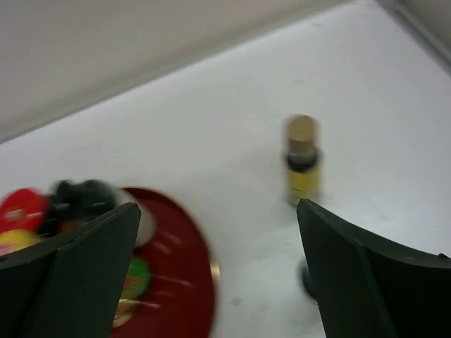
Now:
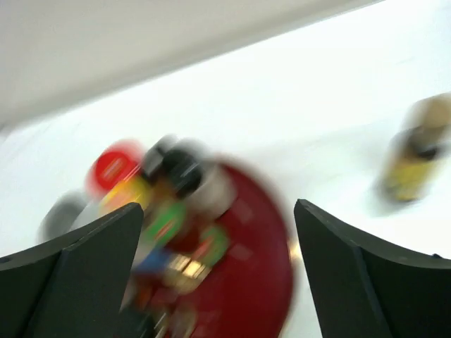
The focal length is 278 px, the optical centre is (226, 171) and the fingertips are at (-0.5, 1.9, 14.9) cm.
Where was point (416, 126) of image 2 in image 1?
[287, 142]
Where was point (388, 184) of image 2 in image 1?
[290, 193]
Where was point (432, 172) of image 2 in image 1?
[322, 177]
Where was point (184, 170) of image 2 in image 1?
[96, 203]
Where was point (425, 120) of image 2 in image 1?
[290, 136]
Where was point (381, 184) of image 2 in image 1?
[286, 193]
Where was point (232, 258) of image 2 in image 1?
[157, 290]
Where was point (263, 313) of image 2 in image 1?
out of view
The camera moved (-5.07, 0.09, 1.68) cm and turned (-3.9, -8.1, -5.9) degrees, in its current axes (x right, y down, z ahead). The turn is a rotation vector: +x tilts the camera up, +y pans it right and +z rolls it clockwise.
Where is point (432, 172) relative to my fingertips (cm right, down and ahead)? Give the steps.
In image 1: (322, 177)
Lens distortion: small
Without the rotation = (322, 177) rotated by (3.9, 8.1, 5.9) degrees = (368, 170)
Parallax in x = 368 - 432 = -64 px
Pixels from centre = 368 - 226 = 142 px
Depth = (focal length * move right - pixels from centre * move ahead) / parallax = (278 * (-5.07) - 142 * 1.68) / (-64) = (-1409.46 - 238.56) / (-64) = -1648.02 / (-64) = 25.8 cm
Right of the camera: about 19.4 cm
Down from the camera: about 0.1 cm
From the fingertips = (right, down, depth) - fingertips = (19.4, 0.1, 25.8) - (-0.5, 1.9, 14.9) = (19.9, -1.8, 10.9) cm
Between the fingers? no
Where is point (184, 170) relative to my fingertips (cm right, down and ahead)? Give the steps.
In image 1: (96, 203)
Lens distortion: small
Without the rotation = (96, 203) rotated by (3.9, 8.1, 5.9) degrees = (140, 172)
Parallax in x = 140 - 184 = -44 px
Pixels from centre = 140 - 226 = -86 px
Depth = (focal length * move right - pixels from centre * move ahead) / parallax = (278 * (-5.07) - (-86) * 1.68) / (-44) = (-1409.46 - (-144.48)) / (-44) = -1264.98 / (-44) = 28.7 cm
Right of the camera = (x - centre x) * depth / focal length = (184 - 226) * 28.7 / 278 = -4.3 cm
Down from the camera = (y - centre y) * depth / focal length = (170 - 171) * 28.7 / 278 = -0.1 cm
From the fingertips = (right, down, depth) - fingertips = (-4.3, -0.1, 28.7) - (-0.5, 1.9, 14.9) = (-3.8, -2.0, 13.8) cm
Between the fingers? no
